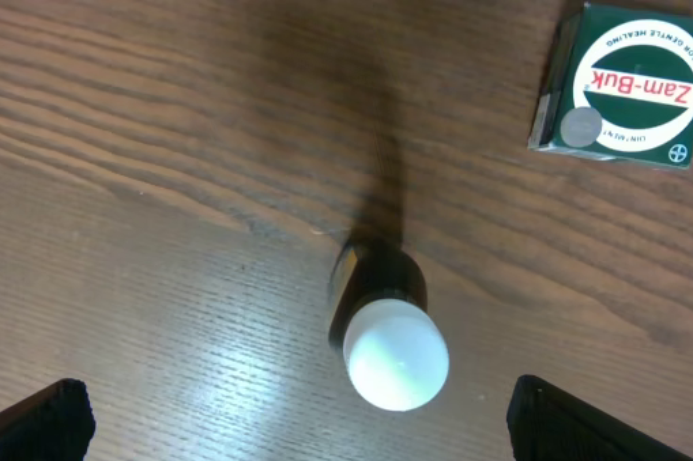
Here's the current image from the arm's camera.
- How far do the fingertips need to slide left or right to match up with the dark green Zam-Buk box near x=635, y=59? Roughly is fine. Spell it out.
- Right by six inches
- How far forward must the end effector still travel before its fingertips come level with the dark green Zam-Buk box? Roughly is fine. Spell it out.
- Five inches
